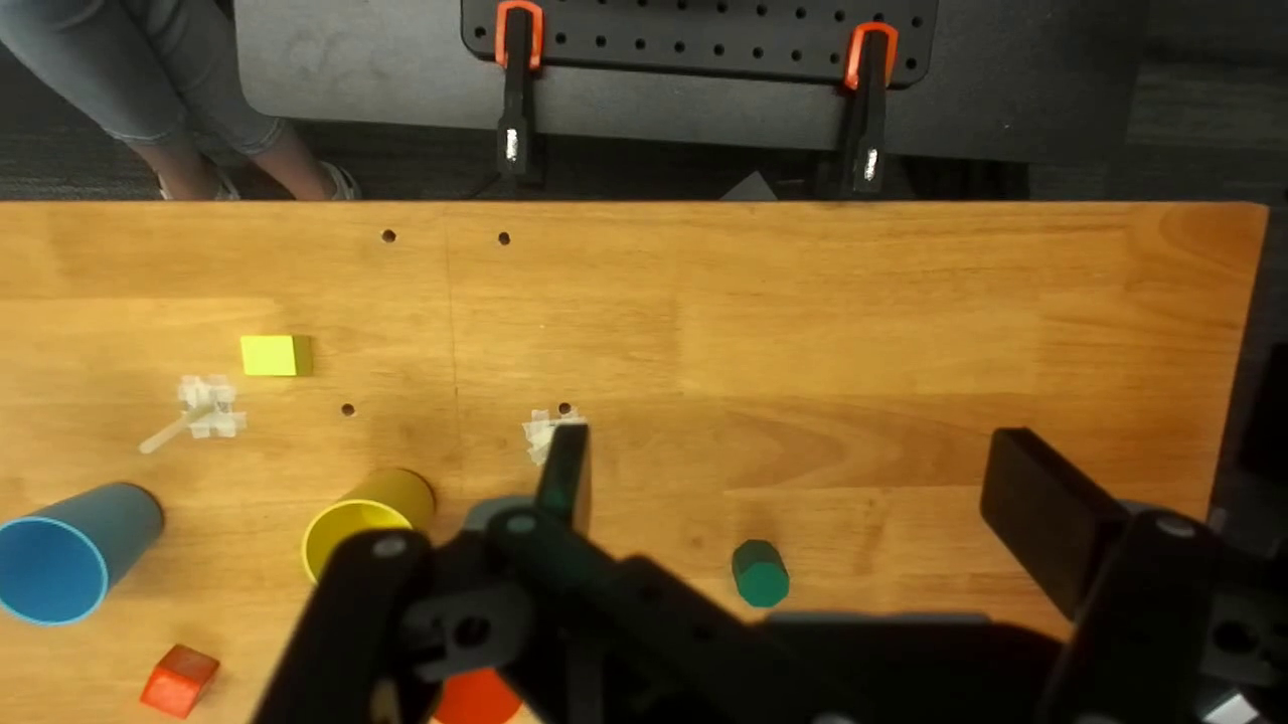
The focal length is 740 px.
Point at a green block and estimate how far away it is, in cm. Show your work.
Pixel: (761, 573)
Endpoints: (734, 581), (784, 566)
Span in the image = √((784 − 734)² + (581 − 566)²) = 52 px
Actual span ≈ 3.9 cm
Depth = focal length × actual span / span in the image = 740 × 3.9 / 52 = 55.5 cm
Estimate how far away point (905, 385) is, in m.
0.559
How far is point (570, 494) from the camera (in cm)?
12.7
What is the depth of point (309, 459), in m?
0.554
